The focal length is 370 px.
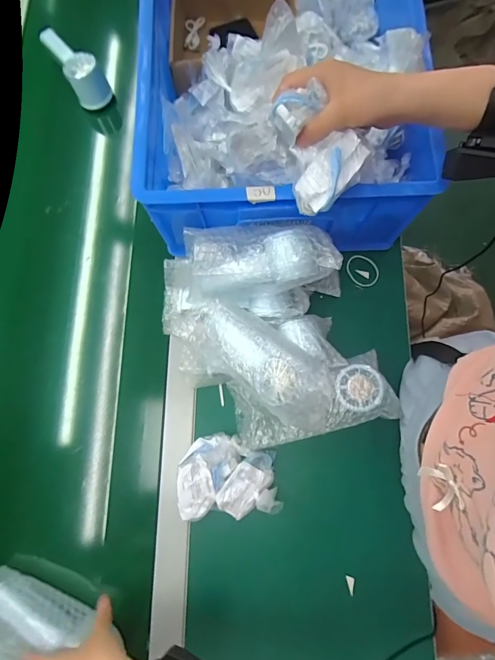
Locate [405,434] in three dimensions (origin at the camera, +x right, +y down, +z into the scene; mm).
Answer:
(180, 119, 423)

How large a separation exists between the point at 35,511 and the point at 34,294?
0.522 m

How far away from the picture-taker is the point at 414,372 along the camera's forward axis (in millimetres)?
453

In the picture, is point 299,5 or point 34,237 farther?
point 34,237

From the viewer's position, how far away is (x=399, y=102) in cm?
33.4

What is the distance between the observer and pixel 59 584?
1.560 ft

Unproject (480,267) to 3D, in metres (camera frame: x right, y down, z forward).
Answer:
(0.796, -0.214, 1.267)

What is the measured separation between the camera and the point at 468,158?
35.4cm

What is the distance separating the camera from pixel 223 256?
43.2 cm

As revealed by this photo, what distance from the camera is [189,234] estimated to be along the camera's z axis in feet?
1.540

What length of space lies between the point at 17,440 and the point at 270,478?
0.696 m

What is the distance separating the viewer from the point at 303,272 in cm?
42.8

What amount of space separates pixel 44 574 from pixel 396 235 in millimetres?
659

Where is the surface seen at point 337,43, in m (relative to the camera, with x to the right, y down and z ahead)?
(0.128, -0.407, 0.529)

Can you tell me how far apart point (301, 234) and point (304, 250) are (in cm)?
2.2

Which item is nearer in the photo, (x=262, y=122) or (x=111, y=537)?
(x=262, y=122)

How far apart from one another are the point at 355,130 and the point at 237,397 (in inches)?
12.68

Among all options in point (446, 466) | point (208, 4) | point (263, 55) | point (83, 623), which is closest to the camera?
point (446, 466)

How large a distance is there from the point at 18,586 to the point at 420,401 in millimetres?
522

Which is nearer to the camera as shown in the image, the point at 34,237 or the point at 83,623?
the point at 83,623

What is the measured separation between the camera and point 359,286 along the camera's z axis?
54.7cm

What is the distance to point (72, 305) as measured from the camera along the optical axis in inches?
40.56

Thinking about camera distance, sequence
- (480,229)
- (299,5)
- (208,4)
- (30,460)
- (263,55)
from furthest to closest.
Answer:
(480,229)
(30,460)
(208,4)
(299,5)
(263,55)
